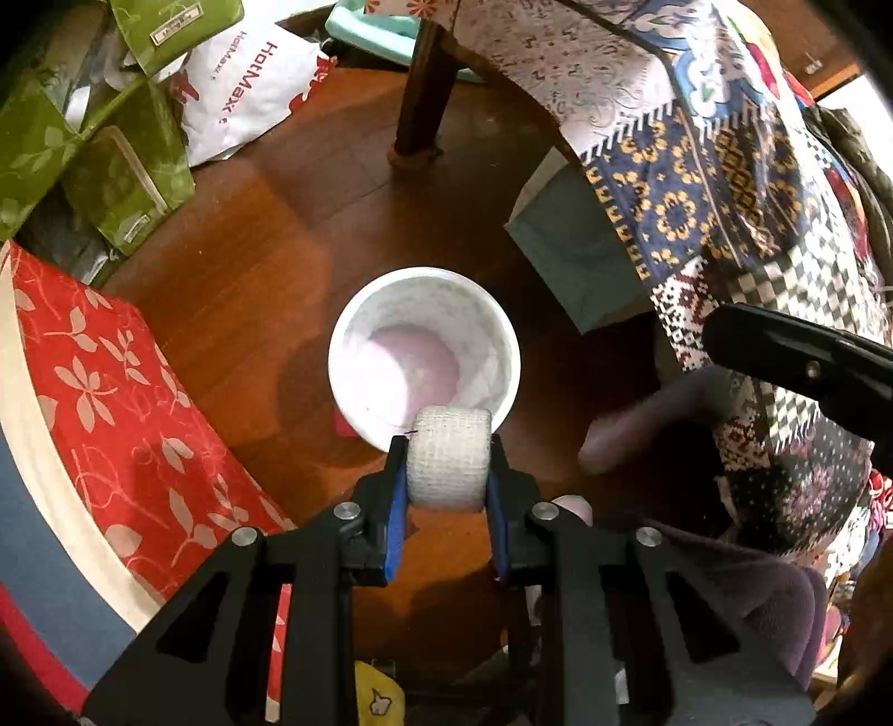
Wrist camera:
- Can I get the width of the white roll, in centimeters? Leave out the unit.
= 2.5
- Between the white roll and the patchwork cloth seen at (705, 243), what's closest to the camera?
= white roll
